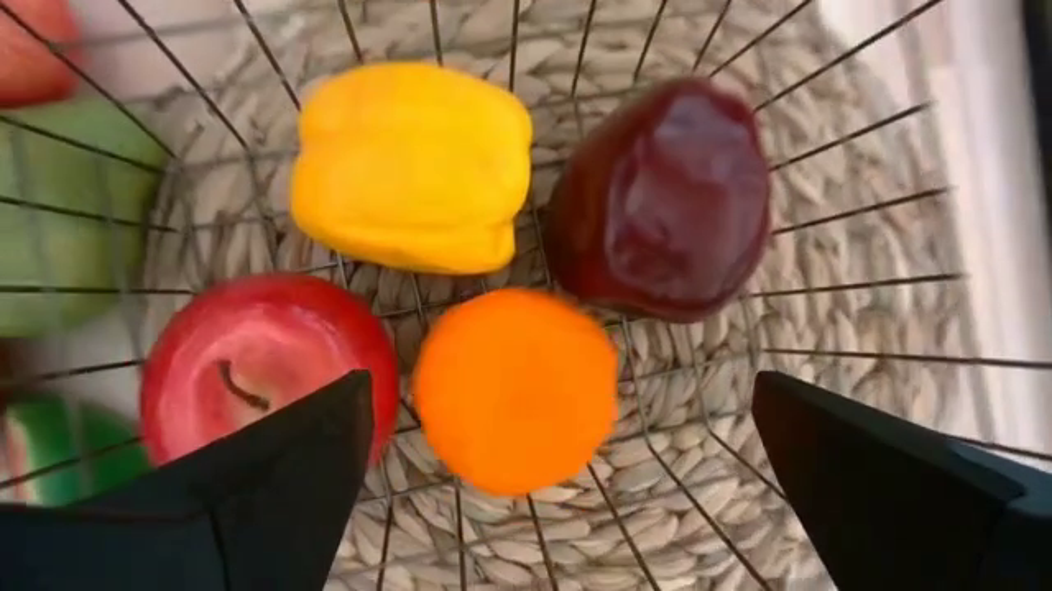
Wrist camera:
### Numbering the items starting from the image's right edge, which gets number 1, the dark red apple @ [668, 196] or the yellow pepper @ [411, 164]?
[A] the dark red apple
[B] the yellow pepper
[A]

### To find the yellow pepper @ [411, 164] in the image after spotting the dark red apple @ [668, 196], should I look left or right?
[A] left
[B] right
[A]

